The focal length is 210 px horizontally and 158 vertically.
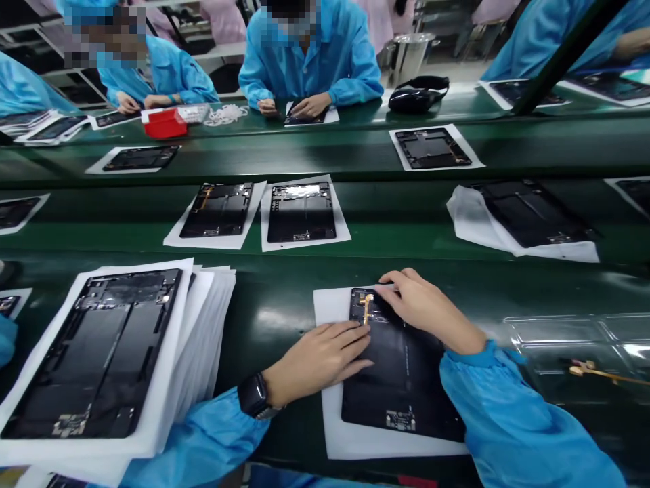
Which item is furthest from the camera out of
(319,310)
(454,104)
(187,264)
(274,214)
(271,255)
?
(454,104)

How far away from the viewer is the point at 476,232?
1.403ft

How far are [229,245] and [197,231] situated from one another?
0.108m

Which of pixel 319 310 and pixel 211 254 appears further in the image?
pixel 211 254

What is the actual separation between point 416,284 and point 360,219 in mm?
241

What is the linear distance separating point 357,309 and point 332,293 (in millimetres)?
54

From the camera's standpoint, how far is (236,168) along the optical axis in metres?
0.645

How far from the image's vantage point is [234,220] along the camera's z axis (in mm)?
513

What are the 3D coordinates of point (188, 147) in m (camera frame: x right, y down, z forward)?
(-0.488, -0.458, 0.743)

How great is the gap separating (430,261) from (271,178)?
48.6 cm

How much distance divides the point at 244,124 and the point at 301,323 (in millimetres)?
962

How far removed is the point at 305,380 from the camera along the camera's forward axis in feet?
0.830

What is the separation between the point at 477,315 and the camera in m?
0.357

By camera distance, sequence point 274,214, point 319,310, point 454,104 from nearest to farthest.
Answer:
1. point 319,310
2. point 274,214
3. point 454,104

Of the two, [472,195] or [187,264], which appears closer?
[187,264]

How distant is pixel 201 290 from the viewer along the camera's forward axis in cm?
29.7

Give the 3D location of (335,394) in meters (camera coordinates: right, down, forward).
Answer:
(0.015, 0.285, 0.294)

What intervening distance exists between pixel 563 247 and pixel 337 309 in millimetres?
445

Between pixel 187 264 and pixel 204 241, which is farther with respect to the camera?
pixel 204 241

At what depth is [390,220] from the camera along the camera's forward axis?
0.475m

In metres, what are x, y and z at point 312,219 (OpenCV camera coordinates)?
(-0.031, -0.076, 0.495)

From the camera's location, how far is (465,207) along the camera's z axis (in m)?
0.476

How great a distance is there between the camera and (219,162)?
676 mm
